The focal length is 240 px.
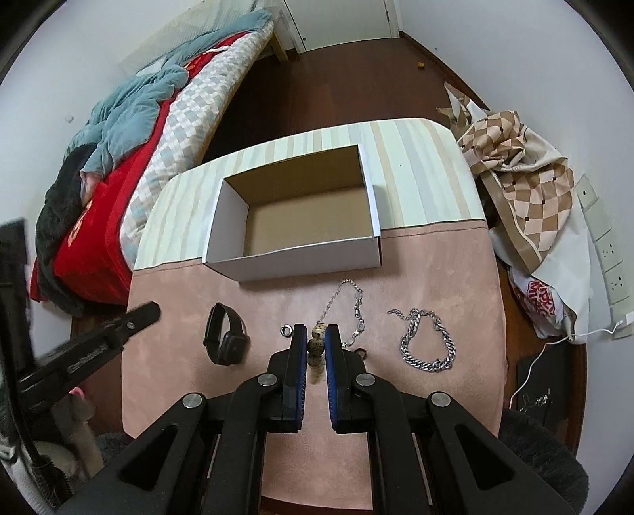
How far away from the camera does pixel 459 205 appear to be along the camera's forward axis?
252 mm

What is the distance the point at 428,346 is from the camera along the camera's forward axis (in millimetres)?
215

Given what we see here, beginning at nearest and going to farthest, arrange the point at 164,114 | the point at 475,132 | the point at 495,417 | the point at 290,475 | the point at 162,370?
the point at 495,417, the point at 290,475, the point at 162,370, the point at 475,132, the point at 164,114

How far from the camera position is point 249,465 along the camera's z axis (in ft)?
0.137

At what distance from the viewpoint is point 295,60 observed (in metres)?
1.485

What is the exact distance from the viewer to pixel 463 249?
0.236 meters

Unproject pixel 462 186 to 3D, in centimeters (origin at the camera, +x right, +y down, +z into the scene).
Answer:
(18.7, -10.5, 25.8)

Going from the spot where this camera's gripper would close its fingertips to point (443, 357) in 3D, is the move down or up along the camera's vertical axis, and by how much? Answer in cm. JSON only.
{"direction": "down", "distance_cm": 5.0}

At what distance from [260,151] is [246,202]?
0.121 meters

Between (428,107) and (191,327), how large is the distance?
129.1 centimetres

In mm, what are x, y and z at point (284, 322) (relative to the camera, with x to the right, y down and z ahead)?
(-34, 59, 267)

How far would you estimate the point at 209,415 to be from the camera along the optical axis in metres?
0.062

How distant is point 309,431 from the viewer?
21.6cm

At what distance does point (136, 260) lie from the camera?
0.393 meters

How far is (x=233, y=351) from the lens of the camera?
0.252 meters

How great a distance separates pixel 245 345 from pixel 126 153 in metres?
0.711

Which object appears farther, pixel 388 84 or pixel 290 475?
pixel 388 84

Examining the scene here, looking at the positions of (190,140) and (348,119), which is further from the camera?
(348,119)

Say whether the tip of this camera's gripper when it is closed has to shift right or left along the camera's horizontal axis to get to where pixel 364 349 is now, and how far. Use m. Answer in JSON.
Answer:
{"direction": "right", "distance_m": 0.049}

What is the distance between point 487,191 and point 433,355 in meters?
0.507

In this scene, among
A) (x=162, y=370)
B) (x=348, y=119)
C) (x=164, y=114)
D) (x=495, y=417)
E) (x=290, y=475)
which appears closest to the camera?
(x=495, y=417)

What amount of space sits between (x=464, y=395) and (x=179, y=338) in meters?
0.361

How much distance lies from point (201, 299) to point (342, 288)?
0.195 m

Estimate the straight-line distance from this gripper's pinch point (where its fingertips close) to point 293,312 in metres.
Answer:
0.142

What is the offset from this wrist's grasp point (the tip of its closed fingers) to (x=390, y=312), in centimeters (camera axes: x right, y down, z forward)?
(7.6, 0.7, 10.9)

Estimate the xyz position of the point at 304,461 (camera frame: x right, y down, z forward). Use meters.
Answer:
(-0.011, 0.207, 0.203)

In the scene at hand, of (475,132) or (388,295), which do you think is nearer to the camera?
(388,295)
